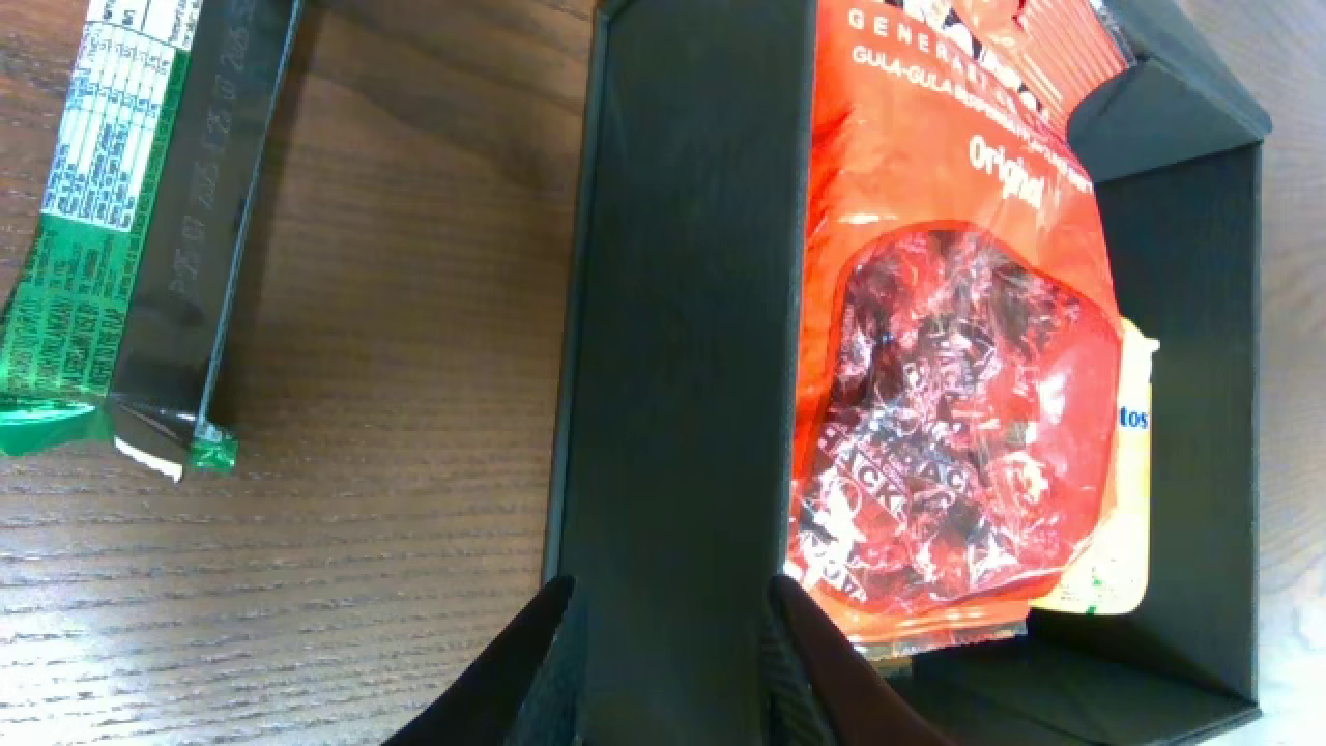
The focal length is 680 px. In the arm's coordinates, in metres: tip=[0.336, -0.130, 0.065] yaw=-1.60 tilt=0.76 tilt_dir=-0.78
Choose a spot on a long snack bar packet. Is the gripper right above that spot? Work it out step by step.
Long snack bar packet: pixel (117, 309)
Going straight down, the gripper lands at: (487, 533)
Error right in the image: about -0.070 m
Error up in the image: about 0.044 m
Image right, in the arm's axes = (cos(yaw), sin(yaw)) = (cos(-1.60), sin(-1.60)) = (-0.029, -1.000)
Image up, in the arm's axes = (-sin(yaw), cos(yaw)) = (1.000, -0.029)
Move = error right * image right + error up * image up = -0.070 * (-0.029, -1.000) + 0.044 * (1.000, -0.029) = (0.046, 0.069) m
Target = tip + move = (0.336, -0.130) + (0.046, 0.069) = (0.382, -0.061) m
Distance to move = sqrt(0.046^2 + 0.069^2) = 0.083 m
Lined up (within 0.02 m)? 0.083 >= 0.02, so no
